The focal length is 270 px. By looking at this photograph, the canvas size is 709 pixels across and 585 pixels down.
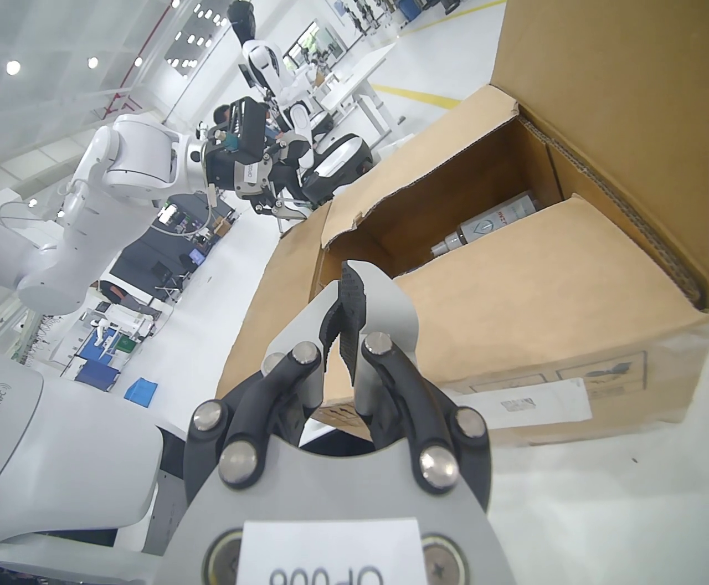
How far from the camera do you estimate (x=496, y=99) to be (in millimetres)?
230

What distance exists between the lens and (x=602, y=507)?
15.7 cm

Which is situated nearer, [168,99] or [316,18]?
[316,18]

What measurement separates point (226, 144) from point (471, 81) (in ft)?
8.283

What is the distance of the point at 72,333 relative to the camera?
3.985 meters

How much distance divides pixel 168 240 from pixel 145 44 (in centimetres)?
399.8

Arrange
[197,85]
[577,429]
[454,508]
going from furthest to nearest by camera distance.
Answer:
[197,85] → [577,429] → [454,508]

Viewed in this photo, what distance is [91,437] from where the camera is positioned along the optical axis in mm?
328

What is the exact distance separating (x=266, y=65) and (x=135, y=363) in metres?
4.167

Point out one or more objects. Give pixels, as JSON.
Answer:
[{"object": "bottle", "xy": [488, 224]}]

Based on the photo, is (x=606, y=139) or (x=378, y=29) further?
(x=378, y=29)

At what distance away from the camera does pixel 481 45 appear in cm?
221.0

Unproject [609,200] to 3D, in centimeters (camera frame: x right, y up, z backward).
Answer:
(14.0, 4.4, -12.6)

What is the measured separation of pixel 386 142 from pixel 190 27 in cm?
529.4

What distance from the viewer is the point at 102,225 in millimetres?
364

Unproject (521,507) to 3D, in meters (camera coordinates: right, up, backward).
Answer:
(0.139, -0.171, -0.187)

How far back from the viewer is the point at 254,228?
12.401 feet

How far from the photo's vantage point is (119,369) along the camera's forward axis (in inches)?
159.98
